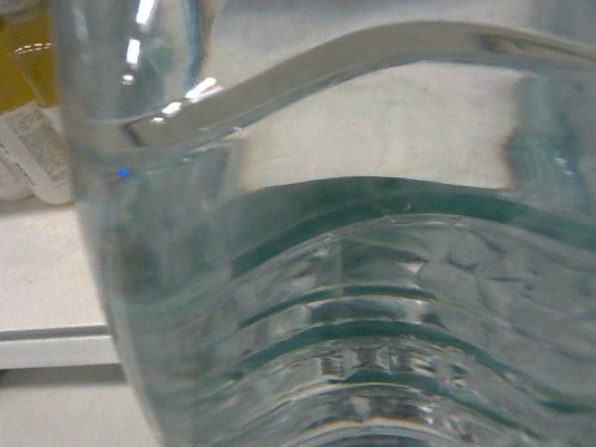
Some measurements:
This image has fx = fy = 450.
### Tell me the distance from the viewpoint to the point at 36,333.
13.5 in.

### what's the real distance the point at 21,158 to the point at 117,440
14.9 in.

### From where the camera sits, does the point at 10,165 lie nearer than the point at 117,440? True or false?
True.

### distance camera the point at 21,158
15.9 in.

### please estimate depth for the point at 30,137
15.4 in.

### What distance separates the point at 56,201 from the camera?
17.2 in.

